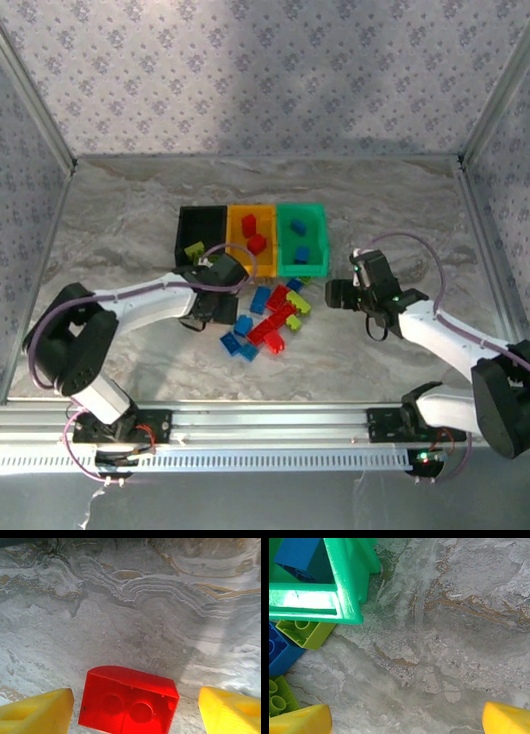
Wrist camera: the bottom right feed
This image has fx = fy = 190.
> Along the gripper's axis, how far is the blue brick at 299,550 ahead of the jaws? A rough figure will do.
~9 centimeters.
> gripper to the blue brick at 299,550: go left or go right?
Left.
